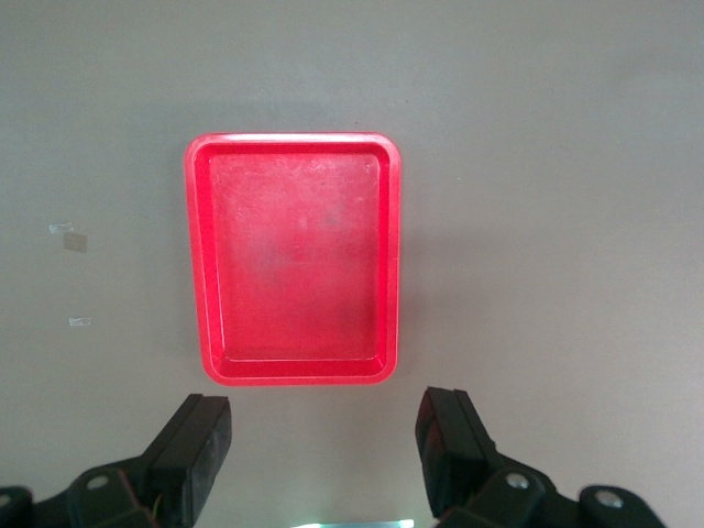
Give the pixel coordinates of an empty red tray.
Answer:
[297, 259]
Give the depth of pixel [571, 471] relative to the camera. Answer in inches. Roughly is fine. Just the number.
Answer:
26
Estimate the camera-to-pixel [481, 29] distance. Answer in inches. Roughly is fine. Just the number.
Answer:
20
